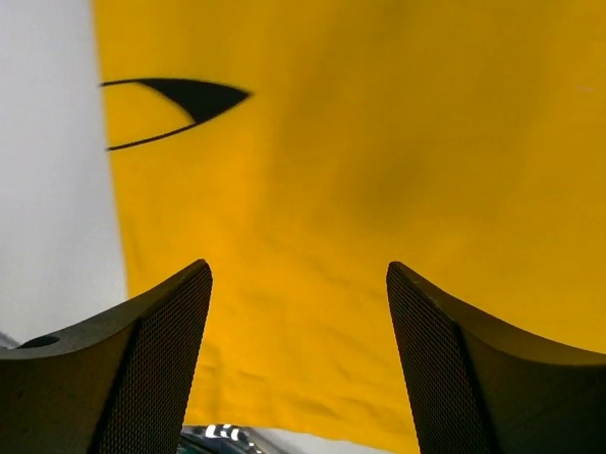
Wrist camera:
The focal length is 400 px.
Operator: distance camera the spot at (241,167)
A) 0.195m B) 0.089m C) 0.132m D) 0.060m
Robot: A
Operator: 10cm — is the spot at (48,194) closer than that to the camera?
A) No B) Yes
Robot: A
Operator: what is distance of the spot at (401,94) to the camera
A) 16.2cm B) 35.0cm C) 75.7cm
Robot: A
